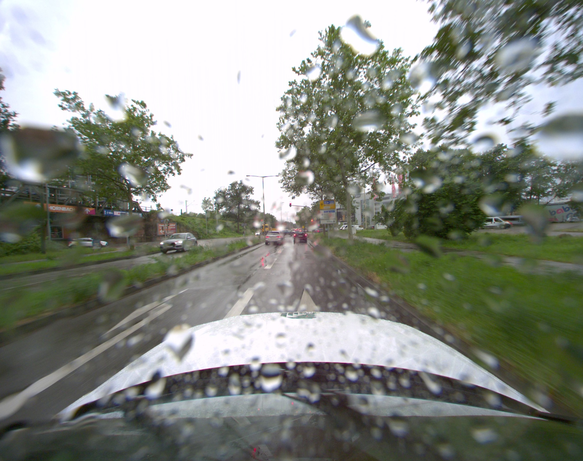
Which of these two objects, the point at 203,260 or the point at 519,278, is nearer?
the point at 519,278

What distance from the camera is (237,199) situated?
7992 centimetres

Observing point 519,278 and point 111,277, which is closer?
point 519,278

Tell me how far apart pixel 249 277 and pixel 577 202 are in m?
99.8

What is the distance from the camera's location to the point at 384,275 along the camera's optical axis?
521 cm

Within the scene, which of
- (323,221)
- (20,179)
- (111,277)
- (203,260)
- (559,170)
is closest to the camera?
(111,277)

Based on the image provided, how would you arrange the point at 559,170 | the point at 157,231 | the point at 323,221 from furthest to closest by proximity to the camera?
1. the point at 559,170
2. the point at 157,231
3. the point at 323,221

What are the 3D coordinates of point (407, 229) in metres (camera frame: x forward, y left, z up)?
(20.73, -10.60, -0.06)

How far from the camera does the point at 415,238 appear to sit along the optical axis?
19.5 m

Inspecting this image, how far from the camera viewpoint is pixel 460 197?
53.2 feet

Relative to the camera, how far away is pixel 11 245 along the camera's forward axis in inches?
742

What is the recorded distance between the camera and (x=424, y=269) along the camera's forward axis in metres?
5.00

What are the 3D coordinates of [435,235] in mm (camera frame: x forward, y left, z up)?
(17089, -10924, -502)

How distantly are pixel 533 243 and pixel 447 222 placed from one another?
4409mm

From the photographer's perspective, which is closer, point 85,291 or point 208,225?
point 85,291

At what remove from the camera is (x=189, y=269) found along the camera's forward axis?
28.0 ft

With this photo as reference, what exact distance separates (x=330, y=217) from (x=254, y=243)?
1019cm

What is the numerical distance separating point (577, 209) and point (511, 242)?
85564 mm

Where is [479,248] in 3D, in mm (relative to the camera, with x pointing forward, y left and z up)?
(11842, -9993, -1041)

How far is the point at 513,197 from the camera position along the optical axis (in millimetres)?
58048

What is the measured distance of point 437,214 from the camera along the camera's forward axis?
16.3 meters

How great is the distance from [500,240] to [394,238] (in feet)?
28.9

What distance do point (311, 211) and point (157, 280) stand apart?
25.6 metres
